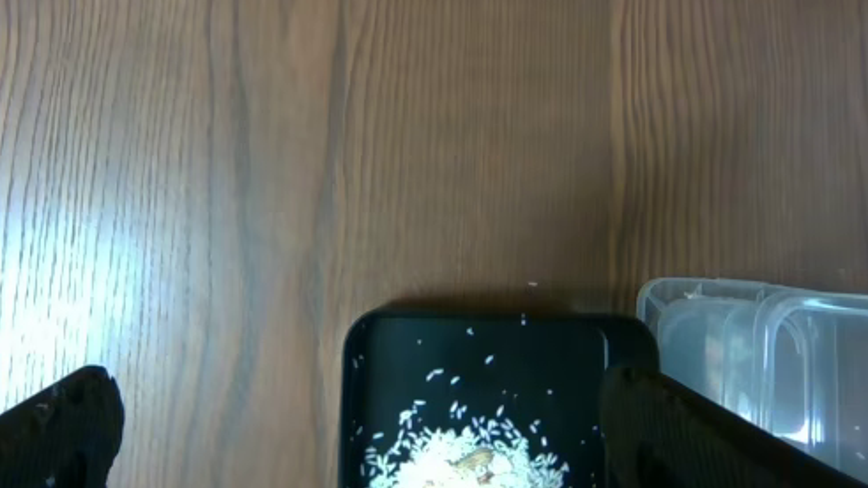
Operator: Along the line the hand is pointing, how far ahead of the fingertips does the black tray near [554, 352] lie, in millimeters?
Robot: Along where the gripper points, the separation between its tips and the black tray near [554, 352] is 216mm.
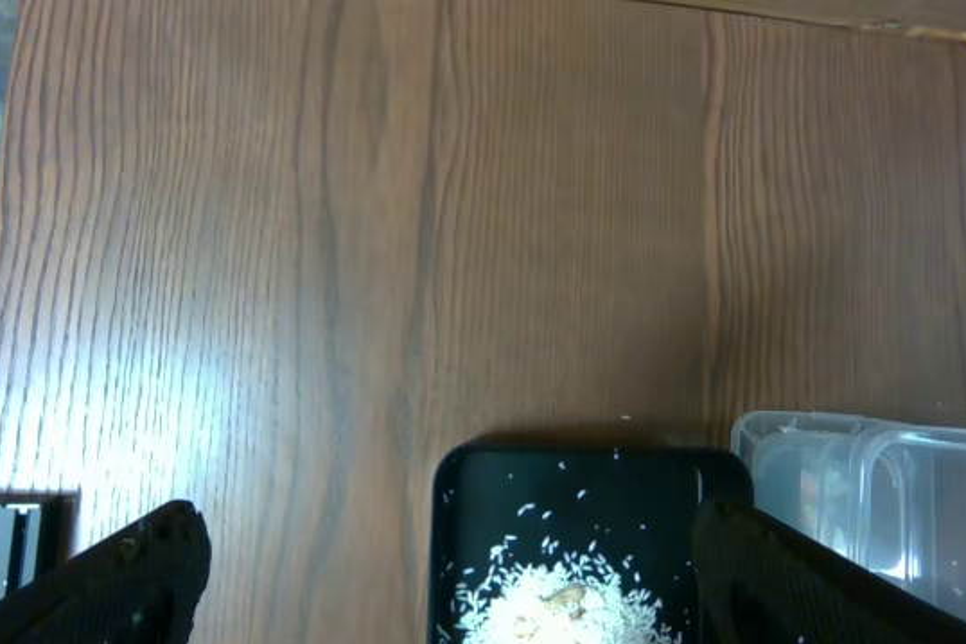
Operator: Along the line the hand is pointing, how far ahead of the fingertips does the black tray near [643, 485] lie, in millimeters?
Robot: Along where the gripper points, the separation between its tips and the black tray near [643, 485] is 216mm.
